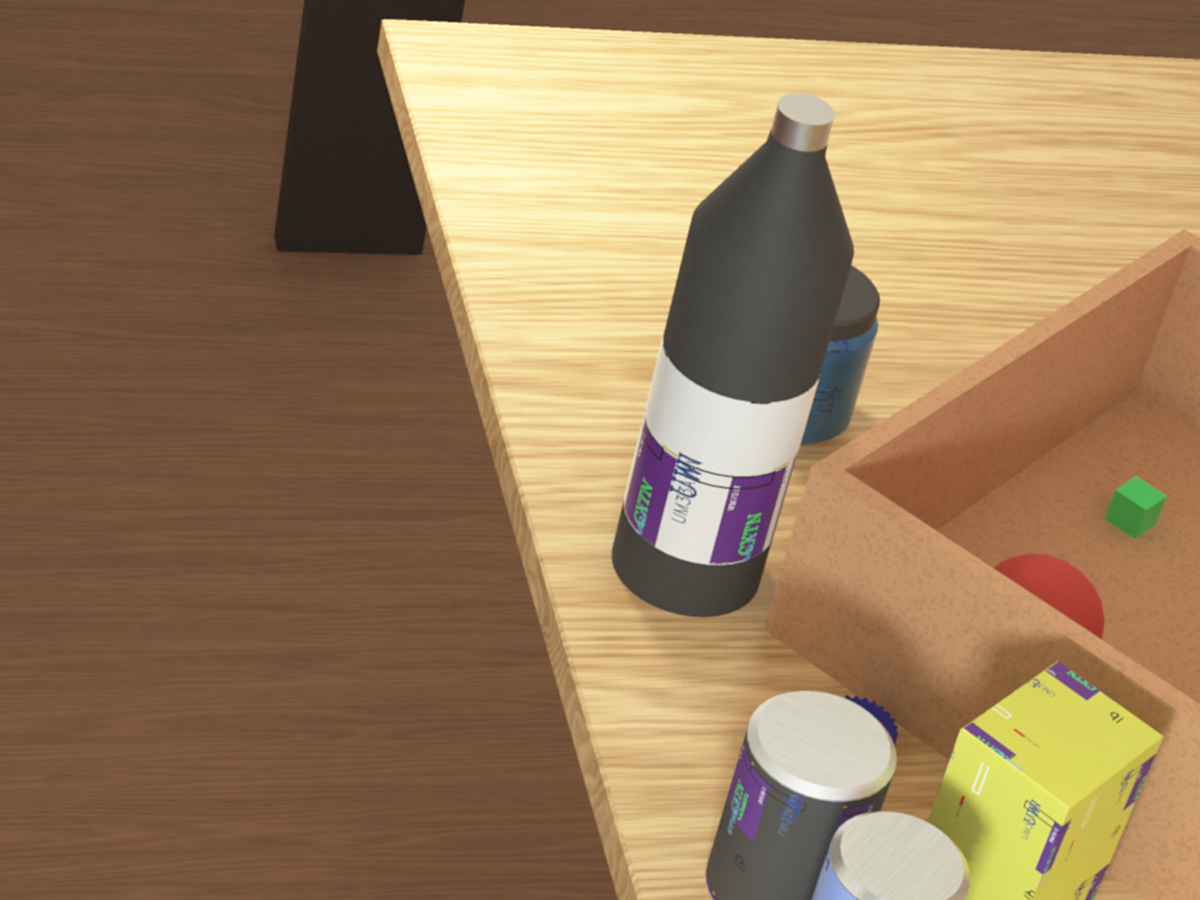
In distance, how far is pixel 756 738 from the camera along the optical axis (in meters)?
1.31

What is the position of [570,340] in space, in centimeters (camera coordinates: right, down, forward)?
(-1.9, -6.9, 173.1)

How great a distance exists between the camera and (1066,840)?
1309 millimetres

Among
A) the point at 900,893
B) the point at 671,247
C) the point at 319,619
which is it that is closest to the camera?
the point at 900,893

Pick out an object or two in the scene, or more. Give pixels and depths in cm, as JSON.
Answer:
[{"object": "block", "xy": [1135, 507], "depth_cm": 166.0}]

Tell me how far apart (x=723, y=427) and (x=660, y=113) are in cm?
56.0

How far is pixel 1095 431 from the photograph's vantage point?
175.1 centimetres

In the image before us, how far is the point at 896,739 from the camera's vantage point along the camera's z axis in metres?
1.47

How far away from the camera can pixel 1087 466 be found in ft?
5.64

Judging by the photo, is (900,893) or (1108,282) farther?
(1108,282)

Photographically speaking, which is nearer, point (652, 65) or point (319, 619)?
point (652, 65)

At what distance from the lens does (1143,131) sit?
81.78 inches

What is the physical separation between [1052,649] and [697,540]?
0.696ft

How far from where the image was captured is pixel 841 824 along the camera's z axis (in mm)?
1308

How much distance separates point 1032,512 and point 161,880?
1185mm

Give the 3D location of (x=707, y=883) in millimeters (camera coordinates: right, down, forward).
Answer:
(54, 219, 1376)

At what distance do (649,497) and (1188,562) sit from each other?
0.36 m

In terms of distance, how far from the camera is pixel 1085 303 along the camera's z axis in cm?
164.9
